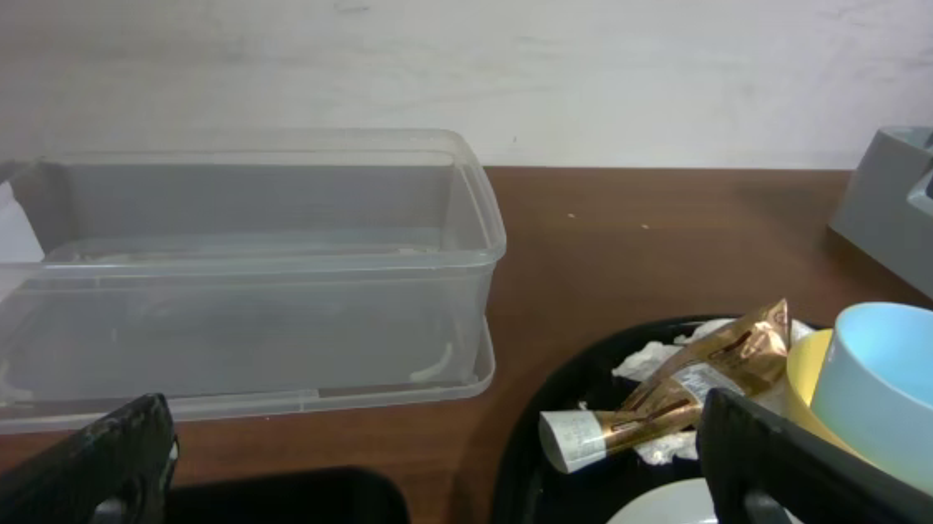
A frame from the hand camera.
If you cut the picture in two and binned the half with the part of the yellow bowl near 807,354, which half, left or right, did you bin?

right

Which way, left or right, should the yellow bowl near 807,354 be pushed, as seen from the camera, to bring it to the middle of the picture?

left

